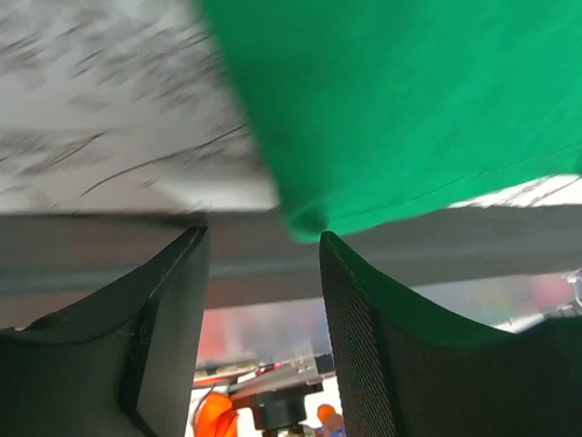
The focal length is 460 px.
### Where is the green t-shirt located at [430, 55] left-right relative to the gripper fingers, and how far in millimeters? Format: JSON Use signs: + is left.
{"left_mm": -33}

